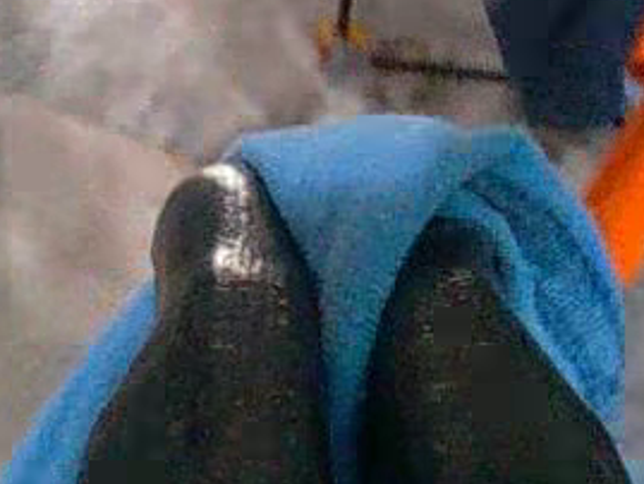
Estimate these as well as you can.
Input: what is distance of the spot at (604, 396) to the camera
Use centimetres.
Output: 9.9
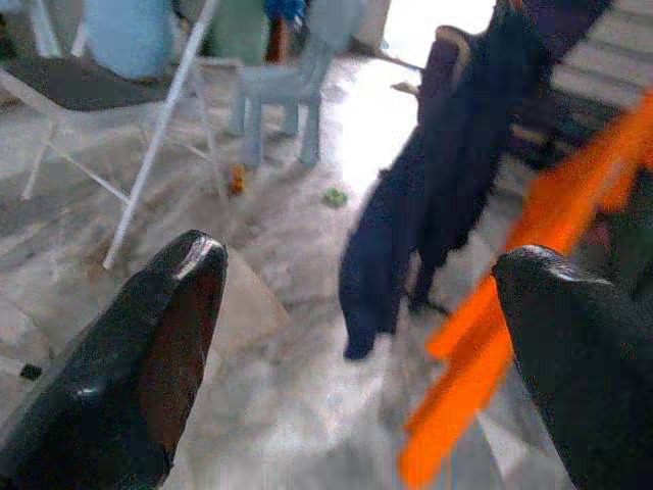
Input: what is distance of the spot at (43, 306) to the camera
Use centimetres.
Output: 97.6
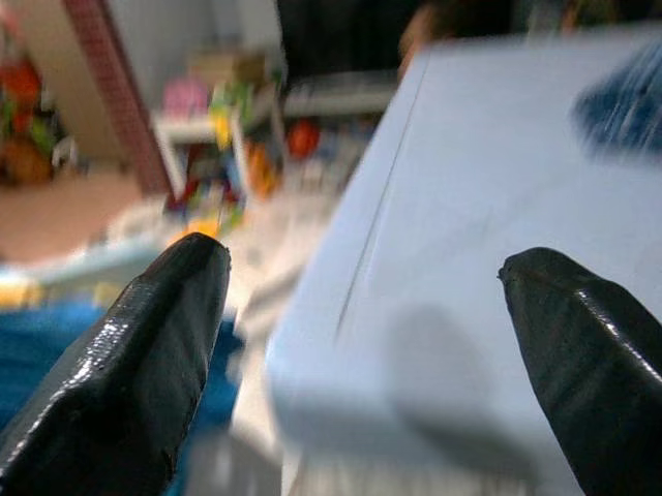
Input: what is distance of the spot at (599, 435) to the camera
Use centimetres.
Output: 7.0
